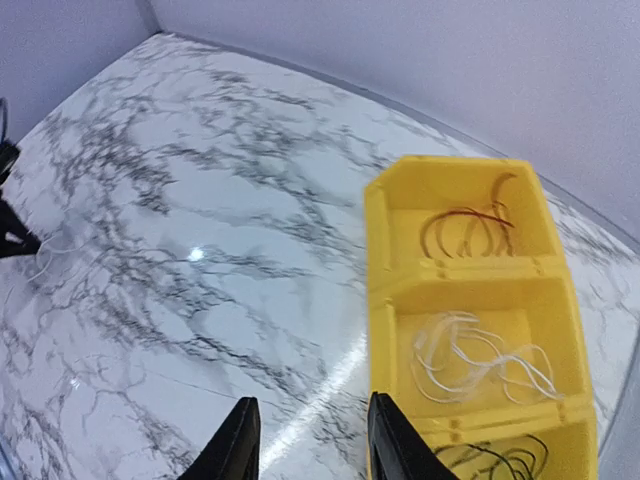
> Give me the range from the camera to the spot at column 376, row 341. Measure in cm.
27.3 cm.
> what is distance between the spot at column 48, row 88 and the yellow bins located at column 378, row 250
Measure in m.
0.859 m.
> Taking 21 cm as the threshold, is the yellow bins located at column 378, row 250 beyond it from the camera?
Yep.
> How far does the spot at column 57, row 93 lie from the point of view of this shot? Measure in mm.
647 mm.
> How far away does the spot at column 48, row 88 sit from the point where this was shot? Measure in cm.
62.0 cm.
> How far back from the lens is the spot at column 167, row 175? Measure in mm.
444 mm.
